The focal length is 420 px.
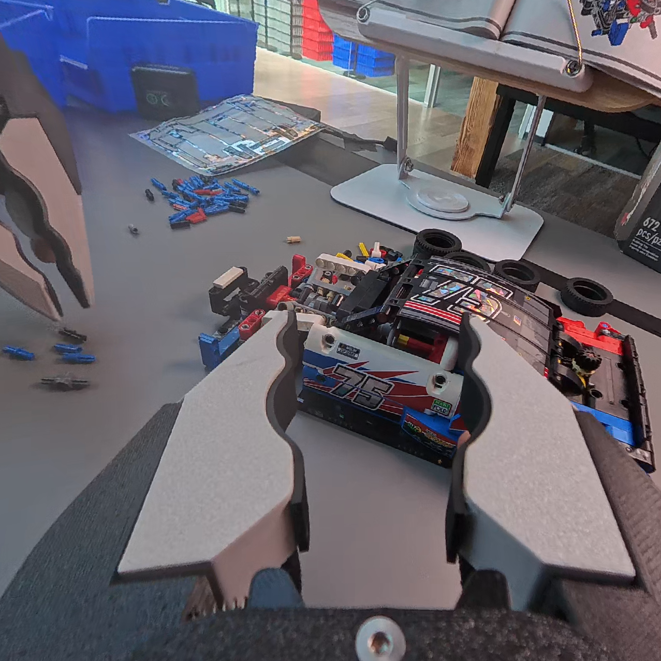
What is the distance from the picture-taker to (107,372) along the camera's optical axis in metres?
0.264

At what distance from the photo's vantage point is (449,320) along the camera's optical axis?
8.23 inches

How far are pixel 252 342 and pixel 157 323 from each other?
0.679 ft

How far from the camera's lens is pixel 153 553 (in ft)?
0.214

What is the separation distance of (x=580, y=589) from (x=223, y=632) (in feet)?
0.157

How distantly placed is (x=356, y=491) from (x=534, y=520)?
0.157 m

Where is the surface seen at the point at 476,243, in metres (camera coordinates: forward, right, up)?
(0.421, 0.154, 0.089)

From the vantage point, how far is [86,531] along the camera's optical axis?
70mm

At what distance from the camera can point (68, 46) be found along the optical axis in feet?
2.379

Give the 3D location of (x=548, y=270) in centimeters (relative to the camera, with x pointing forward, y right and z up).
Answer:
(40.0, 22.2, 5.9)

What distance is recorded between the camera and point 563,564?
0.056 metres

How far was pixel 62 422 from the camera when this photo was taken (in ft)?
0.773

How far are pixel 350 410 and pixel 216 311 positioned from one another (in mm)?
121

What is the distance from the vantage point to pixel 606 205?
2.490m

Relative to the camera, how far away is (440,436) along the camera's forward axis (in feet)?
0.696

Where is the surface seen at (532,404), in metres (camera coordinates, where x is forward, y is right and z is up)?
(0.087, 0.045, -0.017)
